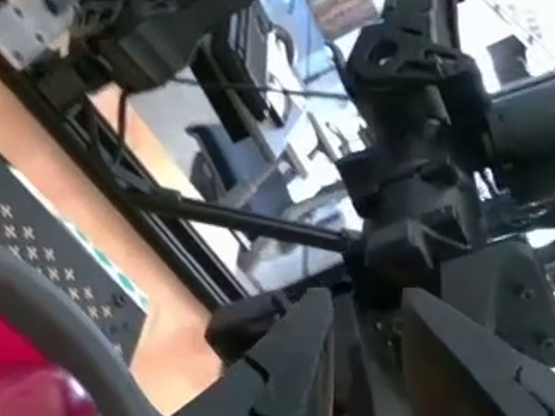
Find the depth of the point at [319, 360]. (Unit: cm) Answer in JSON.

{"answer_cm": 7.5}

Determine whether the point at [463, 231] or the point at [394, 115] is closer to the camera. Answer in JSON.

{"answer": "point at [463, 231]"}

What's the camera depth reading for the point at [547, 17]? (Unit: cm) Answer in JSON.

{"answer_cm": 425.9}

